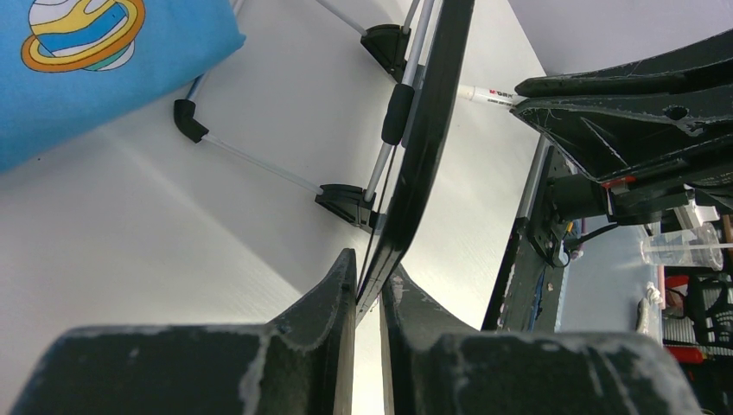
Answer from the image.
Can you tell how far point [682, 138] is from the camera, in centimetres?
20.8 cm.
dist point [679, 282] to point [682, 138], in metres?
4.009 m.
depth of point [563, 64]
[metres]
0.691 m.
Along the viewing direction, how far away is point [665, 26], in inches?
23.2 in.
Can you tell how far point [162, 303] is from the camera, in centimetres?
19.0 cm.
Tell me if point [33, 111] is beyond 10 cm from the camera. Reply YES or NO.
YES.
